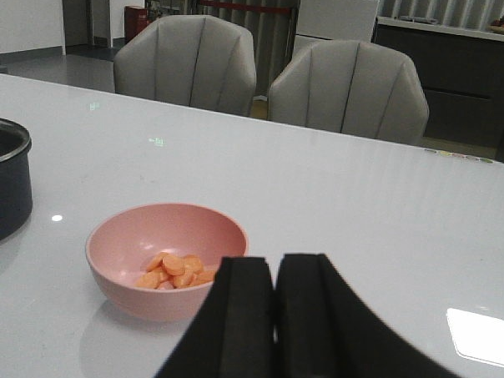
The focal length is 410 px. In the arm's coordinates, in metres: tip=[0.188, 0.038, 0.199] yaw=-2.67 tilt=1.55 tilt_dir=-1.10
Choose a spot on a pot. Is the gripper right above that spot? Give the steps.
Pot: pixel (19, 204)
Where the gripper would land: (275, 286)
Error right in the image ~ -0.250 m
Error up in the image ~ 0.285 m
Image right, in the arm's axes = (cos(yaw), sin(yaw)) = (cos(-2.67), sin(-2.67)) = (-0.891, -0.454)
Image up, in the arm's axes = (-sin(yaw), cos(yaw)) = (0.454, -0.891)
Move = error right * image right + error up * image up = -0.250 * (-0.891, -0.454) + 0.285 * (0.454, -0.891) = (0.352, -0.140) m
New position = tip + move = (0.188, 0.038) + (0.352, -0.140) = (0.540, -0.102) m
Distance to move = sqrt(0.352**2 + (-0.140)**2) = 0.379 m
Lined up (within 0.02 m)? 0.379 >= 0.02, so no
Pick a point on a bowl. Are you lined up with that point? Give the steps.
Bowl: pixel (127, 241)
Where the gripper would land: (275, 286)
Error right in the image ~ -0.125 m
Error up in the image ~ 0.237 m
Image right, in the arm's axes = (cos(yaw), sin(yaw)) = (cos(-2.67), sin(-2.67)) = (-0.891, -0.454)
Image up, in the arm's axes = (-sin(yaw), cos(yaw)) = (0.454, -0.891)
Move = error right * image right + error up * image up = -0.125 * (-0.891, -0.454) + 0.237 * (0.454, -0.891) = (0.219, -0.154) m
New position = tip + move = (0.188, 0.038) + (0.219, -0.154) = (0.407, -0.116) m
Distance to move = sqrt(0.219**2 + (-0.154)**2) = 0.268 m
Lined up (within 0.02 m)? 0.268 >= 0.02, so no
